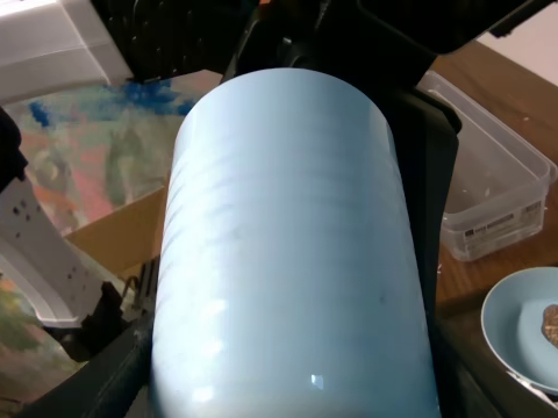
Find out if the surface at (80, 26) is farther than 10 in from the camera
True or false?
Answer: false
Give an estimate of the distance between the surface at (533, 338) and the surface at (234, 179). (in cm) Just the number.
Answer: 40.4
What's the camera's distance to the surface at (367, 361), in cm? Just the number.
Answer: 6.6
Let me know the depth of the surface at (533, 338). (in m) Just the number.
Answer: 0.360
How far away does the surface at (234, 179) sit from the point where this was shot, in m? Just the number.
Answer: 0.084
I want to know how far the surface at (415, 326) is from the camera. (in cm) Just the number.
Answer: 7.8
